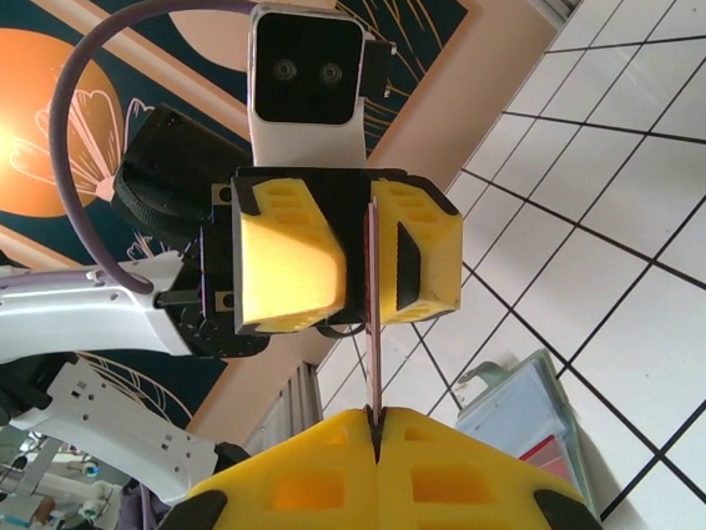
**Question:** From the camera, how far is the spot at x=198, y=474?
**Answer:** ~54.6 centimeters.

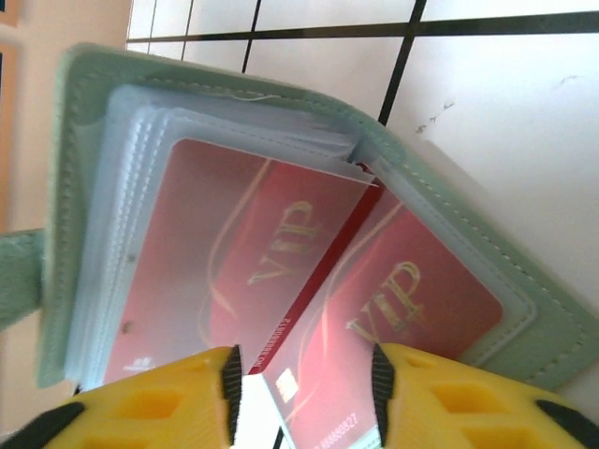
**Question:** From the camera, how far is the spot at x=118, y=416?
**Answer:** ~6.1 centimeters.

